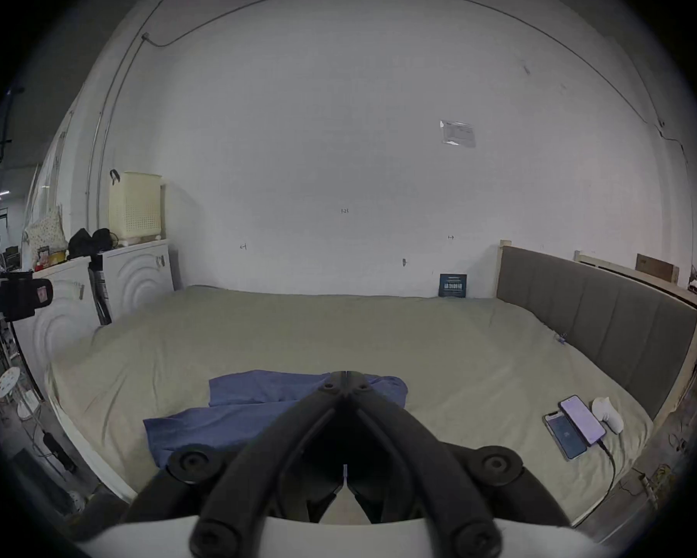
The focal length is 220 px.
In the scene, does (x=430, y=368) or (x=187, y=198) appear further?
(x=187, y=198)

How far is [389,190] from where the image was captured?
111.9cm

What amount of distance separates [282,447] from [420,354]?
638 millimetres

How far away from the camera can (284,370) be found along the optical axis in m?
0.54

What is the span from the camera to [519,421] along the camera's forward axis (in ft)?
1.02

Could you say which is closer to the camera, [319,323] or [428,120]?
[319,323]

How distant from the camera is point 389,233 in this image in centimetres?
117.1

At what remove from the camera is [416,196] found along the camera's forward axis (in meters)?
1.11

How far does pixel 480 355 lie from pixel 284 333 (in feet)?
2.17

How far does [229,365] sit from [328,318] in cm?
45.6

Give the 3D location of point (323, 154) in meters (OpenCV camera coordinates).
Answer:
(-0.139, -0.696, 1.101)

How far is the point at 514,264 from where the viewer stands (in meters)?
0.93

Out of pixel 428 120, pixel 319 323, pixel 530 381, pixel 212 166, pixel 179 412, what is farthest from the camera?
pixel 212 166

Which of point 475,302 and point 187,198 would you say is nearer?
point 475,302

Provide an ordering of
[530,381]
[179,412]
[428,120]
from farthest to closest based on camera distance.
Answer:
[428,120]
[530,381]
[179,412]

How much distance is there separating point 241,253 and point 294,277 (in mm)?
385

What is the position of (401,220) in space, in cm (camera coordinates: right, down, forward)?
(28.9, -32.2, 114.9)

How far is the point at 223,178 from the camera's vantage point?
1170 millimetres

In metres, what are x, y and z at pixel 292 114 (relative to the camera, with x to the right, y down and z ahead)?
(-0.335, -0.987, 1.053)

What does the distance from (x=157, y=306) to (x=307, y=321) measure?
87.0 cm

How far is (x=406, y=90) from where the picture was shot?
956 mm

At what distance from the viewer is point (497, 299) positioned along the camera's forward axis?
1.03 metres

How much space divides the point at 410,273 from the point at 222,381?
104.8cm
